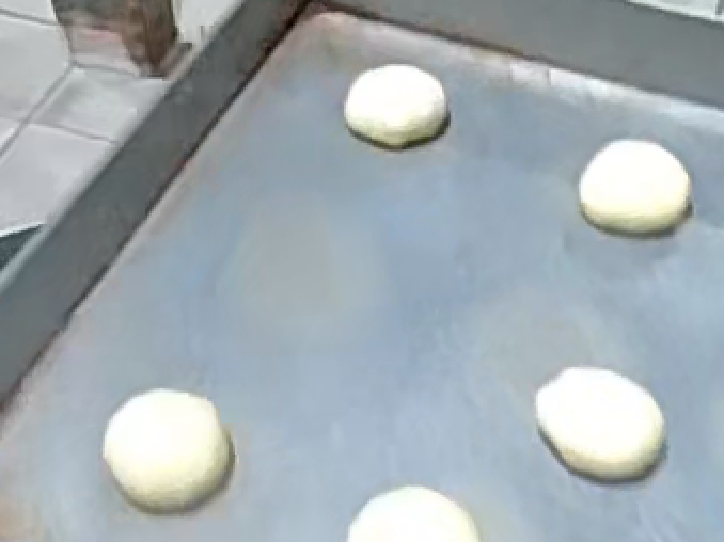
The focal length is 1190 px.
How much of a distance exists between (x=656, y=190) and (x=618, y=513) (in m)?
0.190

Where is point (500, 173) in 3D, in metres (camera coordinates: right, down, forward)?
(0.077, -0.054, 0.665)

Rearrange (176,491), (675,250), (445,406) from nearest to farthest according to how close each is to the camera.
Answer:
1. (176,491)
2. (445,406)
3. (675,250)

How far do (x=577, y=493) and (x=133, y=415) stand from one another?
0.200 m

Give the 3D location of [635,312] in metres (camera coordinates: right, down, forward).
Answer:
(0.138, 0.021, 0.609)

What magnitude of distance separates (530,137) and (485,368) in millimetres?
160

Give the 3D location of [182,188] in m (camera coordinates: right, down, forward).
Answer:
(-0.098, -0.045, 0.643)

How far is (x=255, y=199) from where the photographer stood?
0.644 meters

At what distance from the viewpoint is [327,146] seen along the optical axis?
2.201 ft

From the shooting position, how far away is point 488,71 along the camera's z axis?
72.7 centimetres

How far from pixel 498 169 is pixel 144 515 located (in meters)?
0.281

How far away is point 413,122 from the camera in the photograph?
0.677 meters

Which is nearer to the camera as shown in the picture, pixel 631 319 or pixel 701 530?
pixel 701 530

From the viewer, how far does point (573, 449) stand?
534 mm

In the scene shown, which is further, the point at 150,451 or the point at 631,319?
the point at 631,319

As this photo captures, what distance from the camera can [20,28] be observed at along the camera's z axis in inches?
92.61

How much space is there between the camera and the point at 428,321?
1.982 feet

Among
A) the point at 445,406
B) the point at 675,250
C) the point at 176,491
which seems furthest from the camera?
the point at 675,250

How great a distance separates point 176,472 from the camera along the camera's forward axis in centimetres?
52.0

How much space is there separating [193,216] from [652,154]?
0.250m

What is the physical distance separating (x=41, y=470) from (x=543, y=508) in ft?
0.728

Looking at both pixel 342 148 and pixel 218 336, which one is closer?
pixel 218 336

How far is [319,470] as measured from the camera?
21.61 inches
